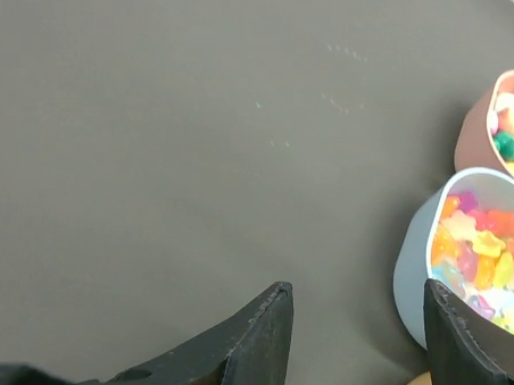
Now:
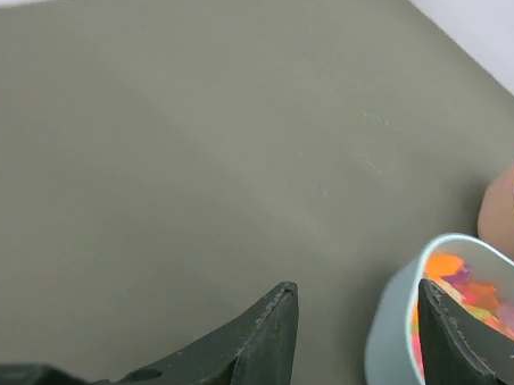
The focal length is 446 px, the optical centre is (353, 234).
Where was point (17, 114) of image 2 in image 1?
out of view
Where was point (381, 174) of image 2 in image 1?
[348, 113]
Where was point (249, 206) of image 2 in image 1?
[206, 169]
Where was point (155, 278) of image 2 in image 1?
[115, 257]
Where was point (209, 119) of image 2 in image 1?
[156, 80]
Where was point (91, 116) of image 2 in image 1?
[29, 95]
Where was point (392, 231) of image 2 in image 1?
[361, 175]
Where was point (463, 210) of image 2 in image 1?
[440, 142]
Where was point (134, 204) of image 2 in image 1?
[86, 185]
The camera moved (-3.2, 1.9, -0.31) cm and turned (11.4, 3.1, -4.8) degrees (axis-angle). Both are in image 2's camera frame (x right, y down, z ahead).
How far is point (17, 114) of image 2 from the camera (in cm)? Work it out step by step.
Same point in image 1: out of view, so can't triangulate
Depth by eye ≈ 18.6 cm
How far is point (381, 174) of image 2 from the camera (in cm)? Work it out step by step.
Same point in image 1: (348, 113)
Lens distortion: small
With the camera's turn undone = (348, 113) rotated by (-11.4, -3.1, 4.8) degrees = (331, 203)
Shift in x = 331 − 381 = -50 px
Pixels from centre = 331 − 353 = -22 px
Depth = (focal length × move right − pixels from centre × move ahead) ÷ shift = (446 × (-3.2) − (-22) × (-0.31)) ÷ (-50) = (-1427.2 − 6.82) ÷ (-50) = -1434.02 ÷ (-50) = 28.7 cm
